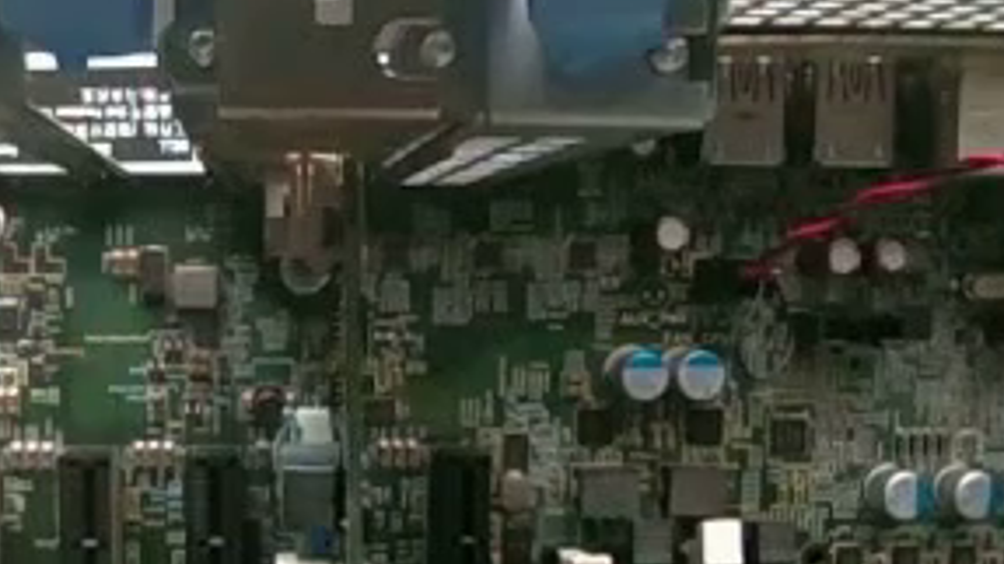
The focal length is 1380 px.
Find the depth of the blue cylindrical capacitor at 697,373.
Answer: 22.6 cm
